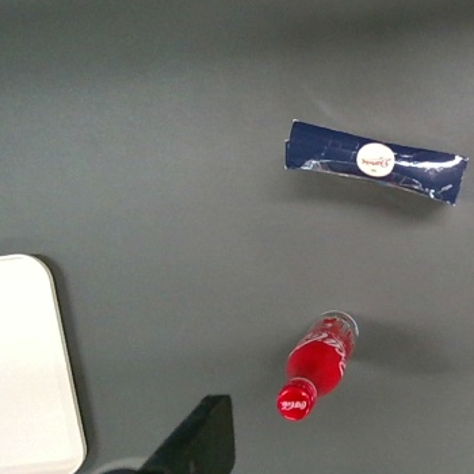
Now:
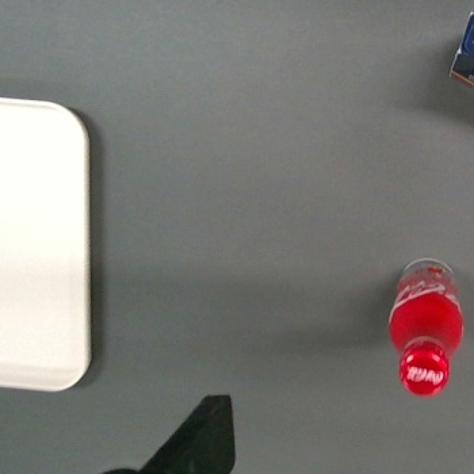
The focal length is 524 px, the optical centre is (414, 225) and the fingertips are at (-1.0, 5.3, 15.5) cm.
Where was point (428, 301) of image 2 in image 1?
[308, 348]
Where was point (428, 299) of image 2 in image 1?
[308, 347]
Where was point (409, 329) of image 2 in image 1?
[292, 373]
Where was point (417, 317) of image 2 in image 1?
[298, 363]
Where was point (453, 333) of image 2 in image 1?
[329, 369]
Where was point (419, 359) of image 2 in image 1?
[288, 395]
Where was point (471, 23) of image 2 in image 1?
[287, 147]
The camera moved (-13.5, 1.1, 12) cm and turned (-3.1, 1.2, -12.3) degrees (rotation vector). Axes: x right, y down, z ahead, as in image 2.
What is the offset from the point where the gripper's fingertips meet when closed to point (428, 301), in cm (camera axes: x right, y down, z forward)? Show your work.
In image 1: (308, 348)
Lens distortion: small
Corrected for the turn = (308, 348) rotated by (3.1, -1.2, 12.3) degrees = (277, 293)
Shift in x = 277 - 428 = -151 px
Pixels from centre = 277 - 414 = -137 px
Depth = (focal length * move right - pixels from centre * move ahead) / shift = (524 * (-13.5) - (-137) * 12) / (-151) = (-7074 - (-1644)) / (-151) = -5430 / (-151) = 36.0 cm
Right of the camera = (x - centre x) * depth / focal length = (428 - 414) * 36.0 / 524 = 1.0 cm
Down from the camera = (y - centre y) * depth / focal length = (301 - 225) * 36.0 / 524 = 5.2 cm
Offset = (right, down, depth) - fingertips = (1.0, 5.2, 36.0) - (-1.0, 5.3, 15.5) = (2.0, -0.1, 20.5) cm
If I closed now, would that point be between the fingertips? no
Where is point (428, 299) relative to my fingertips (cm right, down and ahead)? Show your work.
In image 1: (308, 347)
Lens distortion: small
Corrected for the turn = (308, 347) rotated by (3.1, -1.2, 12.3) degrees = (277, 292)
Shift in x = 277 - 428 = -151 px
Pixels from centre = 277 - 414 = -137 px
Depth = (focal length * move right - pixels from centre * move ahead) / shift = (524 * (-13.5) - (-137) * 12) / (-151) = (-7074 - (-1644)) / (-151) = -5430 / (-151) = 36.0 cm
Right of the camera = (x - centre x) * depth / focal length = (428 - 414) * 36.0 / 524 = 1.0 cm
Down from the camera = (y - centre y) * depth / focal length = (299 - 225) * 36.0 / 524 = 5.1 cm
Offset = (right, down, depth) - fingertips = (1.0, 5.1, 36.0) - (-1.0, 5.3, 15.5) = (2.0, -0.2, 20.5) cm
If I closed now, would that point be between the fingertips? no
